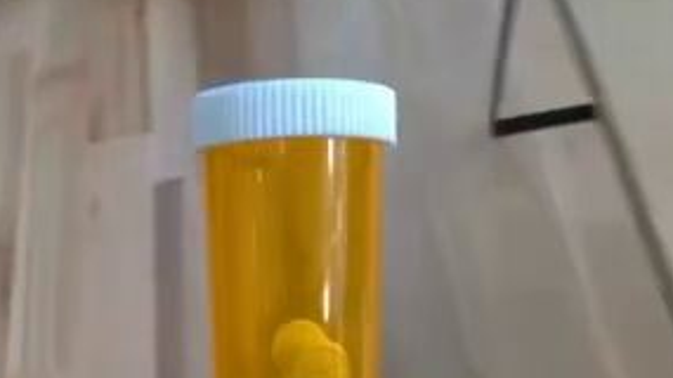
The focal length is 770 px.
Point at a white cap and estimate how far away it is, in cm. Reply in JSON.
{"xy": [253, 109], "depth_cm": 9.3}
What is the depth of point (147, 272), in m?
0.440
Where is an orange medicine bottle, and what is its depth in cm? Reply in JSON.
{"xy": [296, 138], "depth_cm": 9.2}
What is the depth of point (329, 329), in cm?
9.5
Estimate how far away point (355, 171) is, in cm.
9.4
